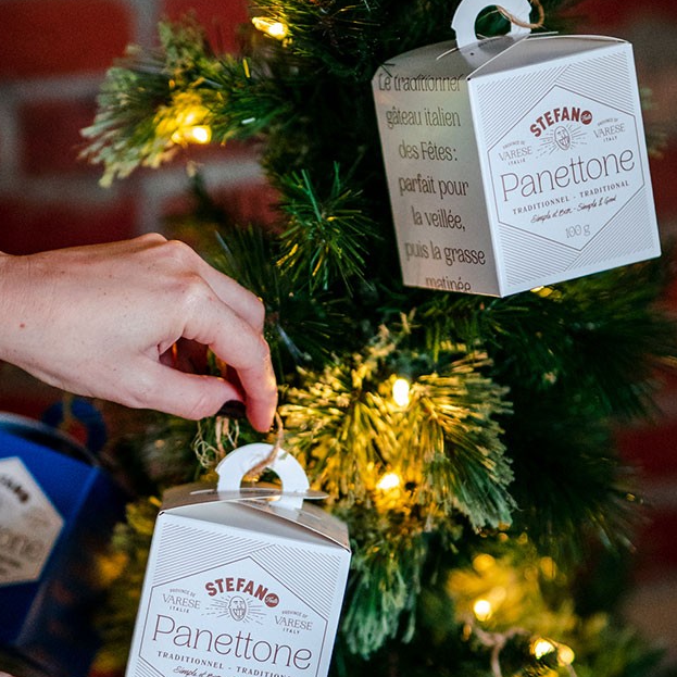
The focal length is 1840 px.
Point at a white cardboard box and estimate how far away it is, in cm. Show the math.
Location: (514, 155)
Opposite edges: (424, 48), (605, 267)
Apparent size = sqrt((605 - 424)**2 + (267 - 48)**2) = 284 px
Physical size ~ 11.7 cm
Depth = focal length * physical size / apparent size = 1840 * 11.7 / 284 = 75.8 cm
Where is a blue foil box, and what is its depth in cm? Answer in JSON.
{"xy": [9, 540], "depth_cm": 90.3}
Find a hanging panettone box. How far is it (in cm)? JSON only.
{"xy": [238, 611], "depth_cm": 78.1}
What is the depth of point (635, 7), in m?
1.229
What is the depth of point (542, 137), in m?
0.746
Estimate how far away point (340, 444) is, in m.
0.816
